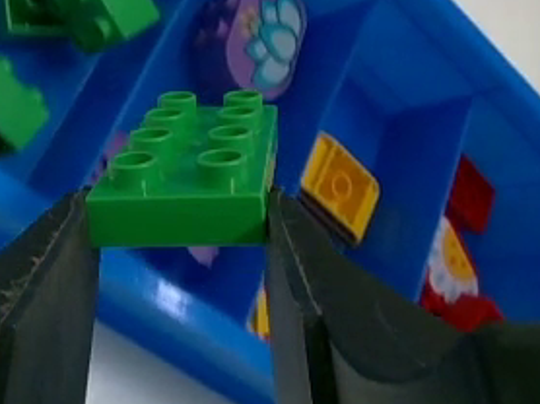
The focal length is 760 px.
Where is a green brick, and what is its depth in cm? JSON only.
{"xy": [181, 166], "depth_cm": 15.1}
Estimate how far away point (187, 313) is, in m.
0.245
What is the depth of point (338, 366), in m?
0.067
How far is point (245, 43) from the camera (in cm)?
34.0
